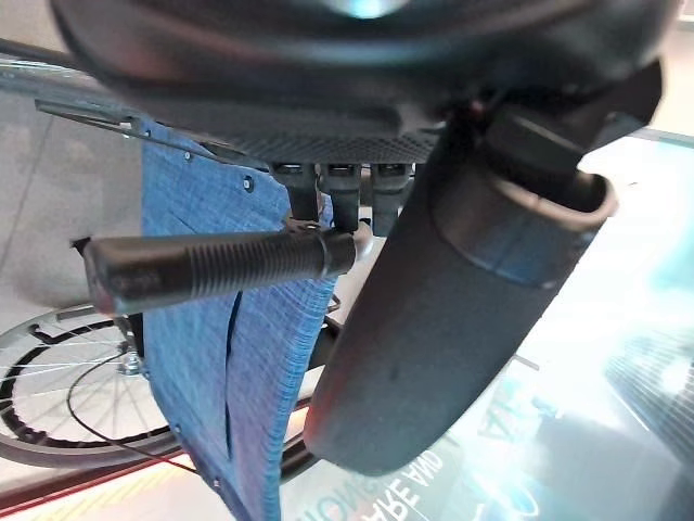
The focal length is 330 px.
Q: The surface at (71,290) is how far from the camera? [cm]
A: 78.3 centimetres.
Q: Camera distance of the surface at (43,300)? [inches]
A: 29.4 inches, roughly.
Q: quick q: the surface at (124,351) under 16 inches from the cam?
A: No
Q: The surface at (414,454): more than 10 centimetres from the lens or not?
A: No
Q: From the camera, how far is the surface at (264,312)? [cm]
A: Its depth is about 31.1 centimetres.
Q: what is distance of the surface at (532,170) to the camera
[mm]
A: I'd estimate 53 millimetres.
